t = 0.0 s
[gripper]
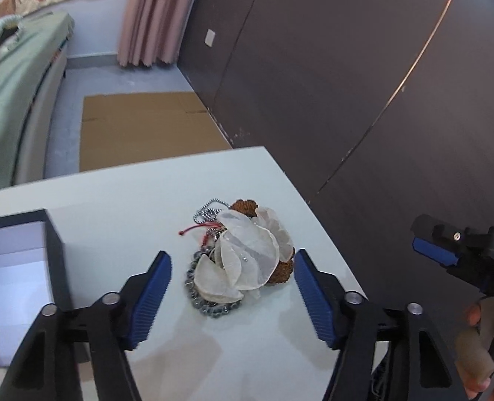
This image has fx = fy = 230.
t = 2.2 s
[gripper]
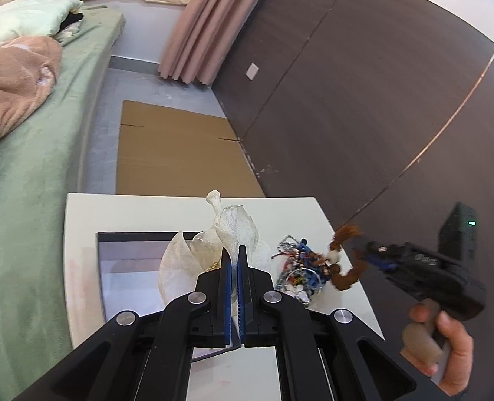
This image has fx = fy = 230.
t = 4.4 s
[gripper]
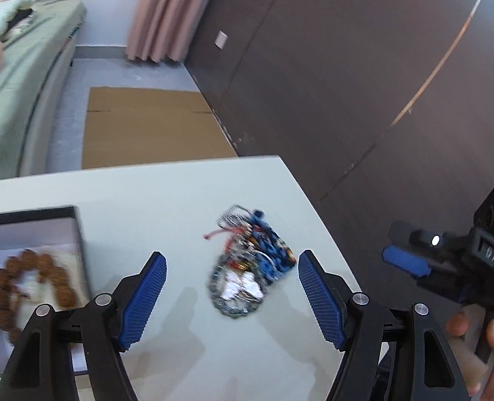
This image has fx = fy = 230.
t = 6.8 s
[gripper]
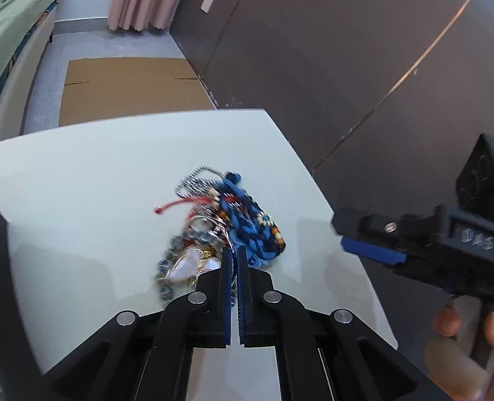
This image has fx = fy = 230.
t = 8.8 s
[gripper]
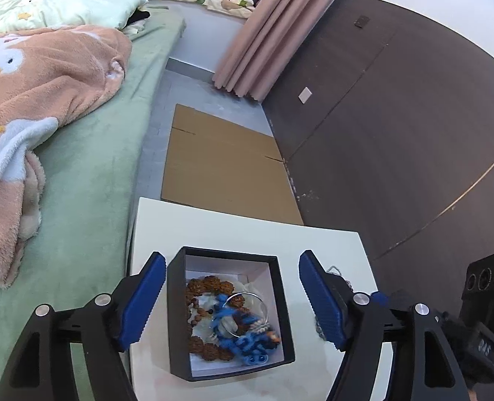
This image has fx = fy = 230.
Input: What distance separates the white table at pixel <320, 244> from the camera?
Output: Roughly 0.386 m.
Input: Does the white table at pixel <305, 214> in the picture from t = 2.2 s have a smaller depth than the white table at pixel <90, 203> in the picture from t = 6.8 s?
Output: No.
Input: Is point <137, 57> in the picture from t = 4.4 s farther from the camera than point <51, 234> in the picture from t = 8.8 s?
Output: Yes.
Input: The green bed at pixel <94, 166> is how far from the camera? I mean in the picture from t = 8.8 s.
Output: Roughly 0.247 m.
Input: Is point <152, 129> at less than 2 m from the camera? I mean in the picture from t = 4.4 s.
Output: Yes.
